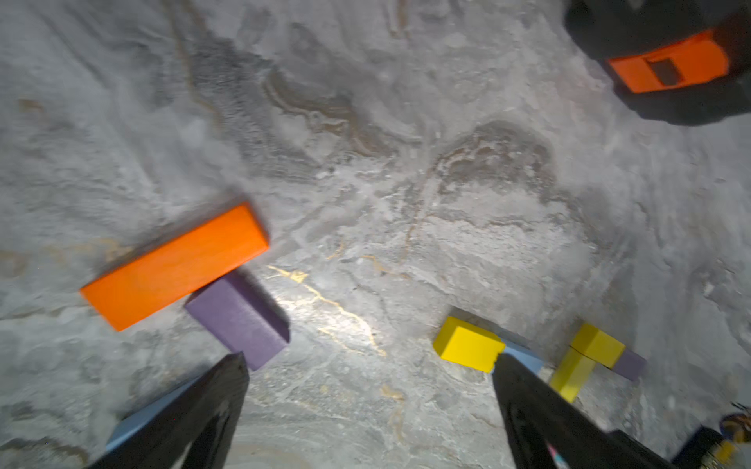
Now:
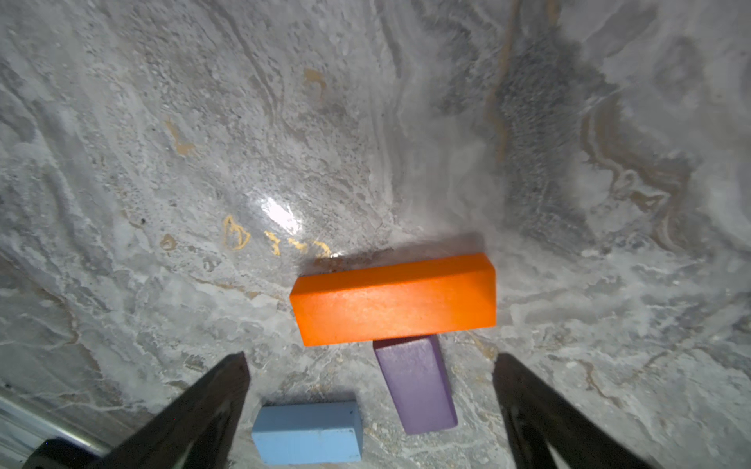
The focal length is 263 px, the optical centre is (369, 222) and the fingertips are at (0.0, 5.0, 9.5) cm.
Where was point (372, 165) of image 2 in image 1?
[119, 160]
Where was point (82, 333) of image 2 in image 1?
out of view
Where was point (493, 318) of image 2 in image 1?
[267, 243]
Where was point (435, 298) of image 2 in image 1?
[209, 243]
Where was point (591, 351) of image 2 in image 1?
[367, 245]
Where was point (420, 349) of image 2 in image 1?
[224, 292]
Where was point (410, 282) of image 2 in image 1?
[182, 238]
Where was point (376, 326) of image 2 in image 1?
[173, 286]
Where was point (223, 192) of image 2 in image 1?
out of view
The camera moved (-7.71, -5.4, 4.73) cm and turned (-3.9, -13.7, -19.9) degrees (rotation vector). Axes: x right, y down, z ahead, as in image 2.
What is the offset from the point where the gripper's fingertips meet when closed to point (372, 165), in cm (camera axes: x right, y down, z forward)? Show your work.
In image 1: (119, 160)
Lens distortion: small
Without the rotation = (119, 160) rotated by (3.9, 13.7, 19.9) degrees = (244, 91)
Parallax in x = 244 - 372 = -128 px
Pixels from centre = 244 - 369 = -125 px
Depth = (focal length · move right - pixels from centre · move ahead) / parallax = (263 · (-7.71) - (-125) · 4.73) / (-128) = (-2027.73 - (-591.25)) / (-128) = -1436.48 / (-128) = 11.2 cm
Right of the camera = (x - centre x) · depth / focal length = (372 - 369) · 11.2 / 263 = 0.1 cm
Down from the camera = (y - centre y) · depth / focal length = (165 - 222) · 11.2 / 263 = -2.4 cm
Offset = (right, down, depth) - fingertips = (0.1, -2.4, 11.2) - (0.0, 5.0, 9.5) = (0.1, -7.4, 1.7) cm
Is that point where the fingertips would close? no
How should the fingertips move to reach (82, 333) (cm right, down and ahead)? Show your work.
In image 1: out of view, so can't triangulate
Estimated depth ≈ 15.4 cm
Right of the camera ≈ -16.9 cm
Down from the camera ≈ 6.2 cm
Offset = (right, down, depth) - fingertips = (-16.9, 6.2, 15.4) - (0.0, 5.0, 9.5) = (-16.9, 1.2, 5.9) cm
Is that point where the fingertips would close? no
